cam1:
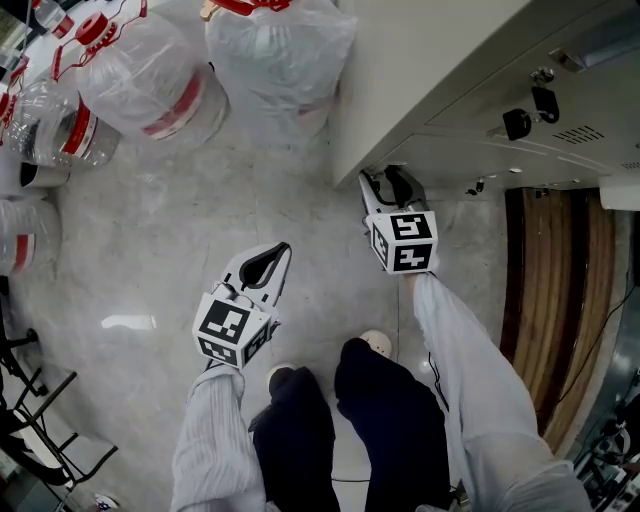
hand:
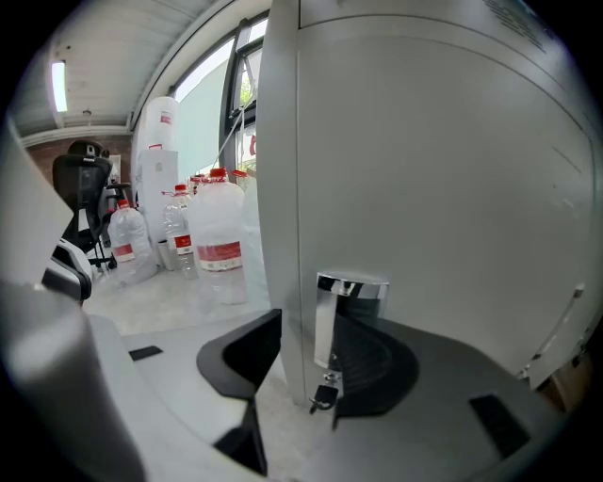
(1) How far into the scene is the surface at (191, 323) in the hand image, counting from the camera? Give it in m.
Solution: The surface at (191, 323) in the hand image sits about 0.399 metres away.
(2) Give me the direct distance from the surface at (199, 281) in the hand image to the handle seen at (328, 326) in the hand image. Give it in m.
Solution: I get 0.819 metres.
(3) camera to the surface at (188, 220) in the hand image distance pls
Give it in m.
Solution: The depth is 0.438 metres.
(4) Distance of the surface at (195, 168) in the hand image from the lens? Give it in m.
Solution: Its depth is about 1.182 metres.
